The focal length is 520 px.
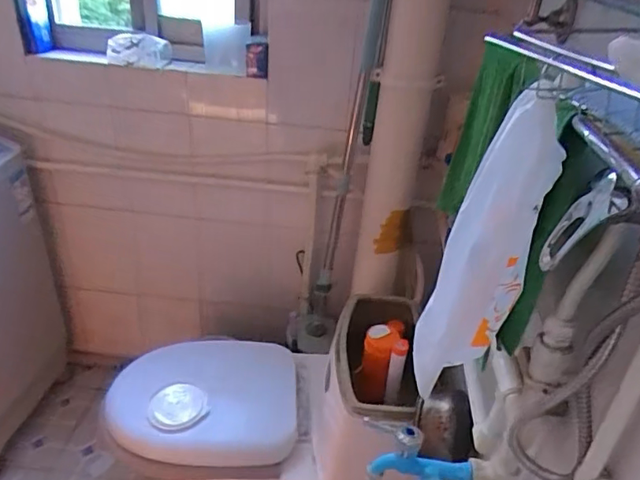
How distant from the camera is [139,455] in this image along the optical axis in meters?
1.050

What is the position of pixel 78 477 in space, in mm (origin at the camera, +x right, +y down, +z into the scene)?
(-680, 667, 1473)

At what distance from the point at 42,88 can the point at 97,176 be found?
255mm

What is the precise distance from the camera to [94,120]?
4.485 feet

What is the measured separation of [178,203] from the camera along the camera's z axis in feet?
4.718

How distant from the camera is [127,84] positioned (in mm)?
1304

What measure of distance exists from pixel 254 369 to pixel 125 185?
62.6 cm

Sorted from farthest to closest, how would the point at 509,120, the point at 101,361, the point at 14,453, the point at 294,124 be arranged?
1. the point at 101,361
2. the point at 14,453
3. the point at 294,124
4. the point at 509,120

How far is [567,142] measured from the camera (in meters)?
0.450

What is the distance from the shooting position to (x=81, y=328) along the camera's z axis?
170.3 centimetres

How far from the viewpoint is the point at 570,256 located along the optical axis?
50.6 centimetres

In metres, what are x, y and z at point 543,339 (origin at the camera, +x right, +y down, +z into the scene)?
(0.238, 0.106, 0.559)

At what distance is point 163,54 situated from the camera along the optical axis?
52.27 inches

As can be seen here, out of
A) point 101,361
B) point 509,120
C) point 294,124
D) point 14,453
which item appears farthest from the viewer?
point 101,361

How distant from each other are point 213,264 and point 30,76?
2.235 ft

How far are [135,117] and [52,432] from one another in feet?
3.360

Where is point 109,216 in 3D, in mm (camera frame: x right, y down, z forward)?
(-596, -66, 1485)

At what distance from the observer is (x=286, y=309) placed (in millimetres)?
1609

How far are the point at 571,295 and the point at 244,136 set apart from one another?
39.12 inches

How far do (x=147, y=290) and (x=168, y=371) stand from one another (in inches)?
20.29

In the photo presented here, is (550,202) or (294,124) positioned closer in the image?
(550,202)

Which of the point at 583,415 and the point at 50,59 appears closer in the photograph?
the point at 583,415
